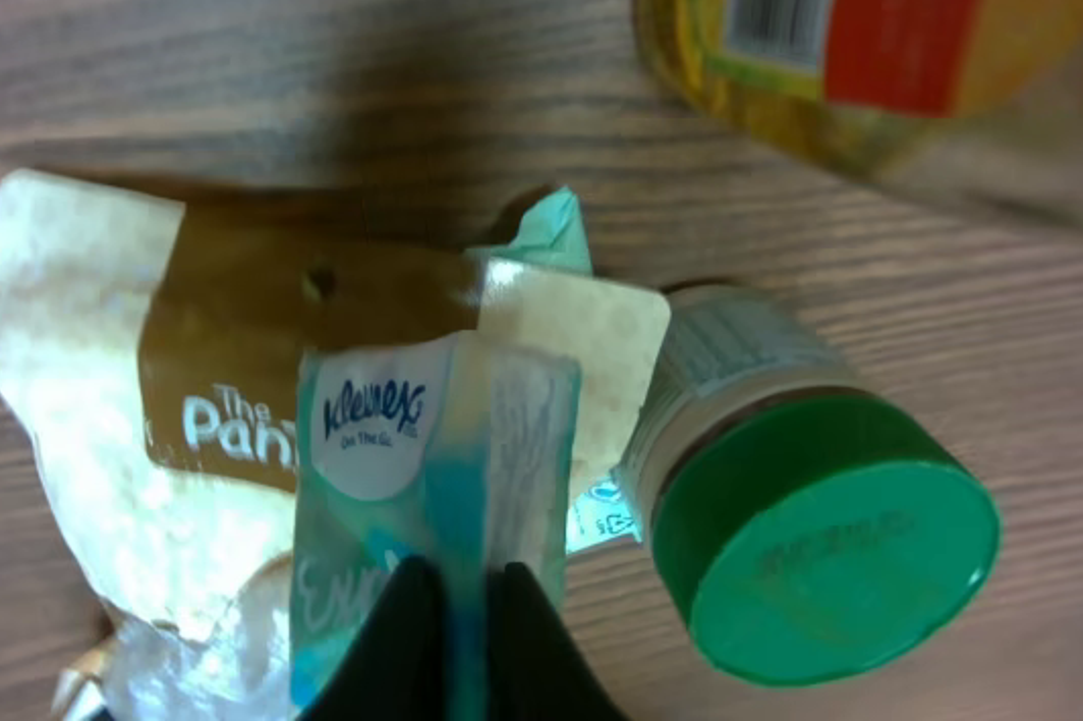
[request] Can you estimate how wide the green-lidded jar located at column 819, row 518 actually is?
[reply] 0.078 m
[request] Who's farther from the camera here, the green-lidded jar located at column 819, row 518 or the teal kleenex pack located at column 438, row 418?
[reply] the green-lidded jar
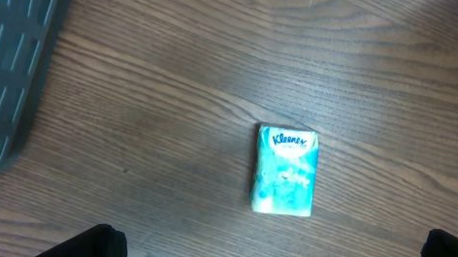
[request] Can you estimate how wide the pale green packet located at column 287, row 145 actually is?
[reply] 0.050 m
